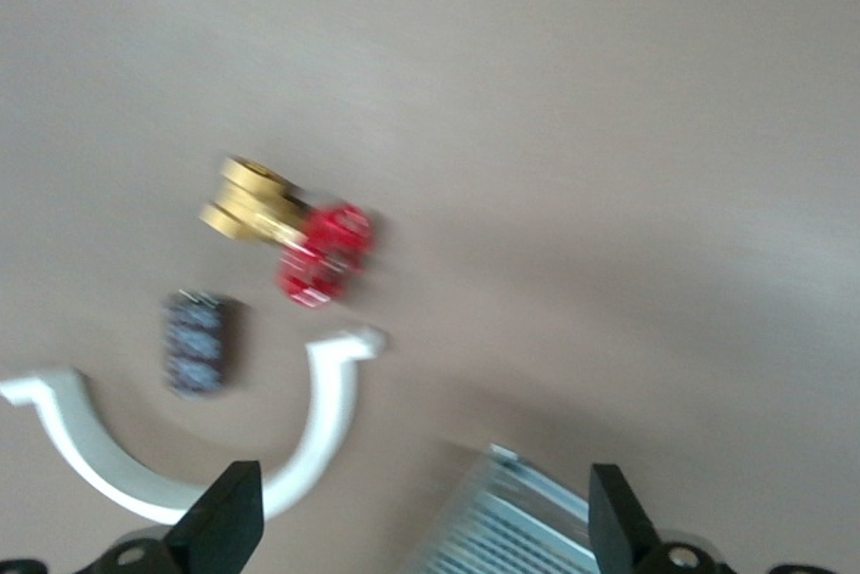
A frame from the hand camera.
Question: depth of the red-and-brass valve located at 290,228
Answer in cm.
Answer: 25.9 cm.

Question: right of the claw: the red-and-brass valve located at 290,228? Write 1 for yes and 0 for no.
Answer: 0

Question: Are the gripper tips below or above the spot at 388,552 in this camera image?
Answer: Above.

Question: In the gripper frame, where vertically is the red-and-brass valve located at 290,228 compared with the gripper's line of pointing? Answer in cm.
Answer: 7.9 cm up.

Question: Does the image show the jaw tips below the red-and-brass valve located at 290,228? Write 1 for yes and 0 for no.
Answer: 1.

